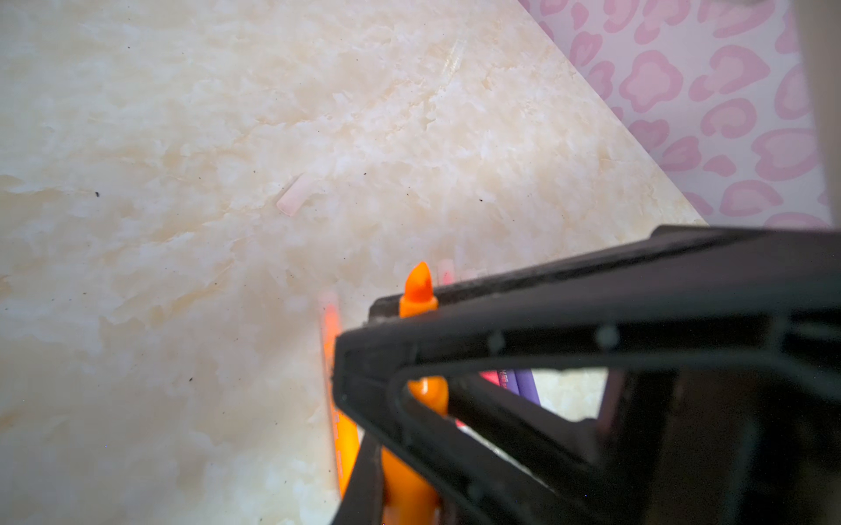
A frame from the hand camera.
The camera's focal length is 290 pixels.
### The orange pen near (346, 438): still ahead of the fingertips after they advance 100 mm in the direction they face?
No

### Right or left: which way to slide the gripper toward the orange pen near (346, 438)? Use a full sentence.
From the hand's current position, the orange pen near (346, 438) is to the left.

